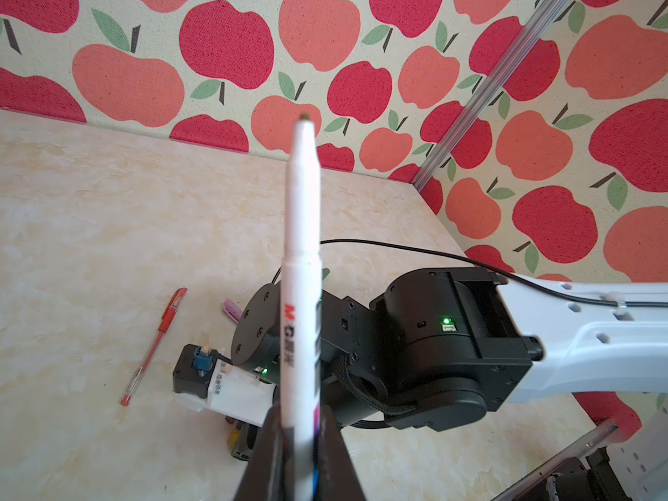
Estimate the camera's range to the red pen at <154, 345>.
about 34.3 cm

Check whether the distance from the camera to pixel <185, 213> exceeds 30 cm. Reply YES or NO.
YES

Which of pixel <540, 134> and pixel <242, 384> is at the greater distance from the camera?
pixel <540, 134>

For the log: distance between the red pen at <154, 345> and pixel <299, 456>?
about 34.3 cm

